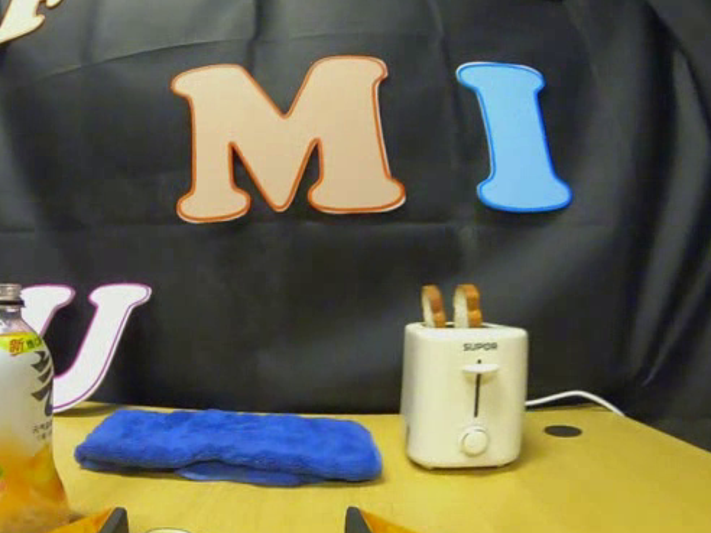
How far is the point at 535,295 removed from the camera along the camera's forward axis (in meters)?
0.747

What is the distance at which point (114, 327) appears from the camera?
72.3 centimetres

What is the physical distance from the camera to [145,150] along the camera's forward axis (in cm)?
80.1

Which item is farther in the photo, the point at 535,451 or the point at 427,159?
the point at 427,159

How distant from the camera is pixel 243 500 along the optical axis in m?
0.364

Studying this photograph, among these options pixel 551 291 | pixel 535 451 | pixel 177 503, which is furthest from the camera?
pixel 551 291

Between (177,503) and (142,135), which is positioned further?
(142,135)

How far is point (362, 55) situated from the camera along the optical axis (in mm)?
848

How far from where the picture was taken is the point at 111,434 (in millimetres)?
440

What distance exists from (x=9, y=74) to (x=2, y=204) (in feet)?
1.479

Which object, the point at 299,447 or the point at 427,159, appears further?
the point at 427,159

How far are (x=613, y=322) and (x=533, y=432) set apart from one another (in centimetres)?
27.7

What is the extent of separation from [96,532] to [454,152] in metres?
0.817

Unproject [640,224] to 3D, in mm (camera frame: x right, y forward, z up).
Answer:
(526, 727, 102)

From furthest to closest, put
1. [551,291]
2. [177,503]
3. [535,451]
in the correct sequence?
1. [551,291]
2. [535,451]
3. [177,503]

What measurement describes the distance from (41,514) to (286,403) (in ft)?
1.901

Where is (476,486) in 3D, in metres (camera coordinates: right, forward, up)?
(0.135, 0.412, -0.243)

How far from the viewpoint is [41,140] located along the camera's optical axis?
819 mm

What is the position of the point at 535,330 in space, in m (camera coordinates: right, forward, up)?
(0.311, 0.742, -0.111)

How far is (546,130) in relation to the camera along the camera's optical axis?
0.787 metres

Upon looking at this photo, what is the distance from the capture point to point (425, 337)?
0.497 metres

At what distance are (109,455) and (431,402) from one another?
35.3cm

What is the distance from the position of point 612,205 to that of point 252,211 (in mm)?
651
